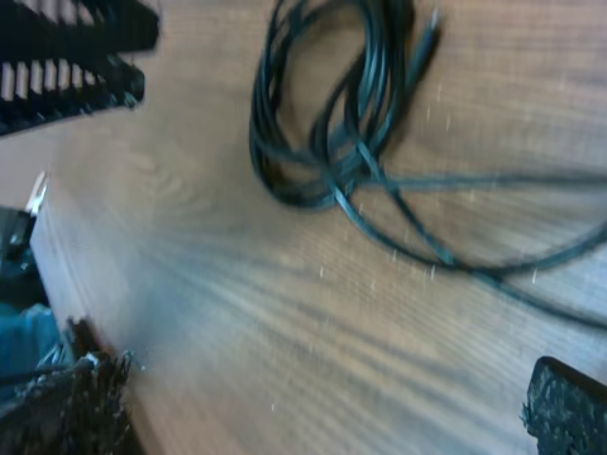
nearer of the surface at (572, 180) and the surface at (114, 355): The surface at (572, 180)
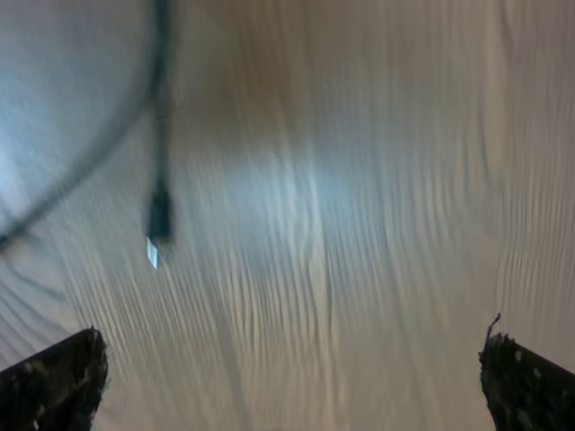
nearer of the surface at (359, 83) and the surface at (500, 223): The surface at (359, 83)
